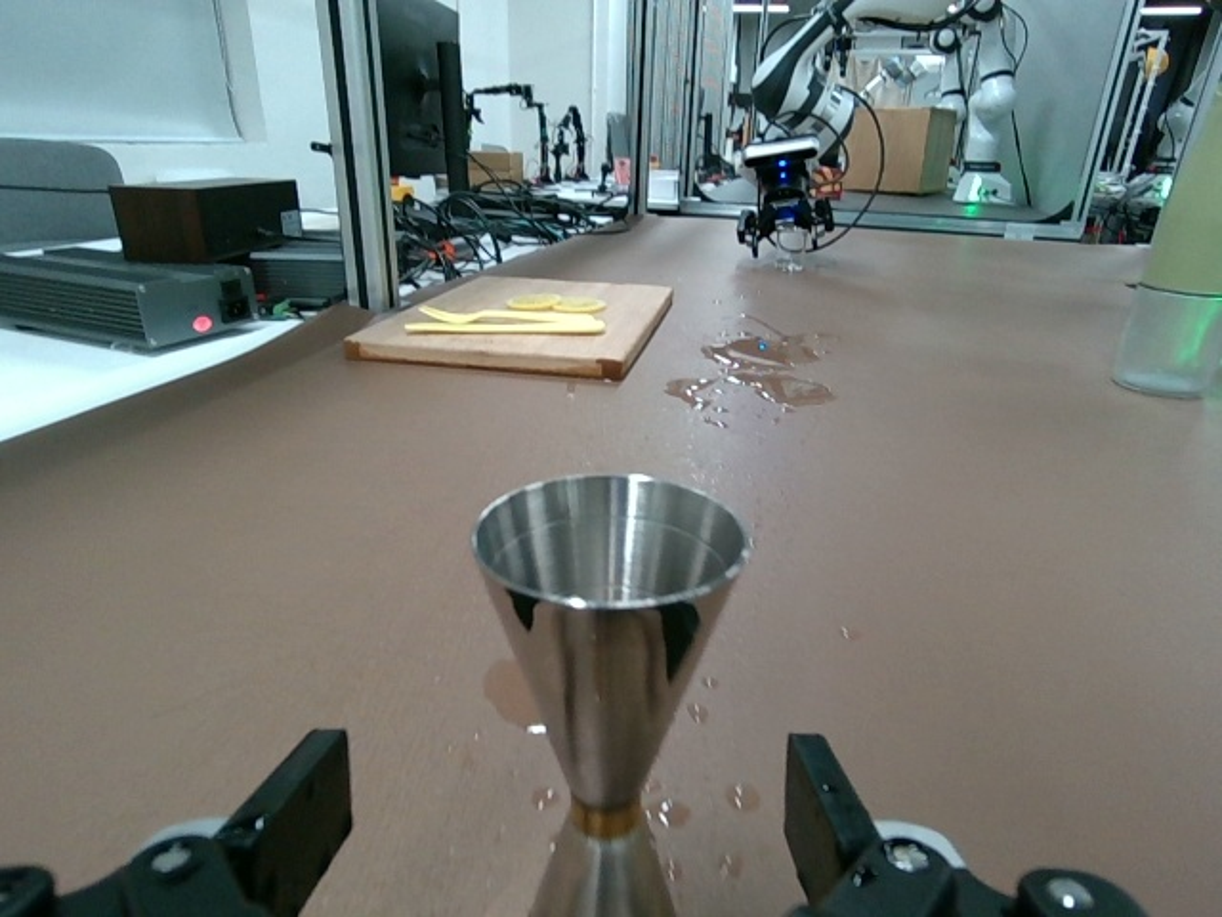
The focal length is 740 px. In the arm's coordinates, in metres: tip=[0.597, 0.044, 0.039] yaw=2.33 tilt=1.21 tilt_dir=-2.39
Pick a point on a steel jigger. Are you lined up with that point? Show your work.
Steel jigger: pixel (608, 648)
Going straight down, the gripper lands at: (571, 746)
Gap right in the image ≈ 0.009 m
Gap up in the image ≈ -0.032 m (measured in the arm's xy plane; from this camera angle, the point appears above the landing spot)
Image right, in the arm's axes = (cos(yaw), sin(yaw)) = (cos(2.33), sin(2.33)) = (-0.688, 0.725)
Image up, in the arm's axes = (-sin(yaw), cos(yaw)) = (-0.725, -0.688)
Move = gap right * image right + gap up * image up = 0.009 * (-0.688, 0.725) + (-0.032) * (-0.725, -0.688) = (0.017, 0.029) m
New position = tip + move = (0.597, 0.044) + (0.017, 0.029) = (0.614, 0.073) m
Length of the move = sqrt(0.017^2 + 0.029^2) = 0.034 m
Lined up (within 0.02 m)? 0.034 >= 0.02, so no
